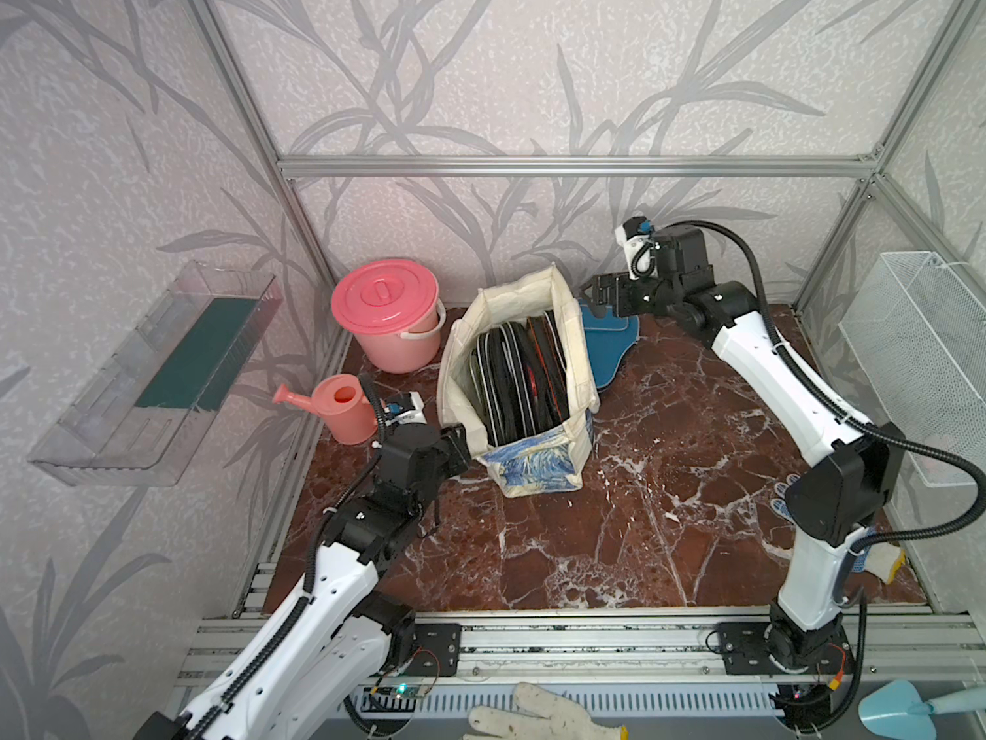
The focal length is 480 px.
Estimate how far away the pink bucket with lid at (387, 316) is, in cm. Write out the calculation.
Physical size: about 24.6 cm
Edge pixels: (387, 260), (387, 371)
Size in pixels = 371 - 260 = 111 px
Distance from the camera = focal length * physical size / size in pixels = 480 * 24.6 / 111 = 106.4 cm
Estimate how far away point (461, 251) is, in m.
1.146
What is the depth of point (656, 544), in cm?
86.0
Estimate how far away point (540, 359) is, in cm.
92.0
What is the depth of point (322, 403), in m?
0.911
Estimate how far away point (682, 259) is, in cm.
61.8
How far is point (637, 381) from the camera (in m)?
1.085
